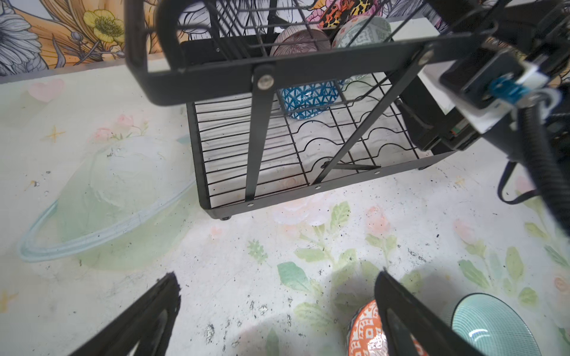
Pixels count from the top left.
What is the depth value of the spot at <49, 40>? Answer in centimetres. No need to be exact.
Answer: 35 centimetres
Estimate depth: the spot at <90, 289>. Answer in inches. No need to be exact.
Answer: 10 inches
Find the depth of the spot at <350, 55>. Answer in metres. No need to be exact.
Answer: 0.10 metres
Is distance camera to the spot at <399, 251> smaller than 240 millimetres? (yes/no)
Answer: no
